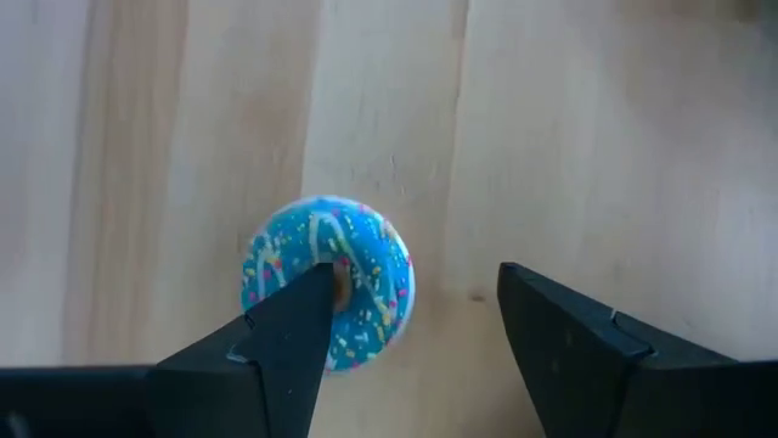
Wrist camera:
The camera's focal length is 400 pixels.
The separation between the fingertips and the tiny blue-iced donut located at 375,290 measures 1.4 centimetres.
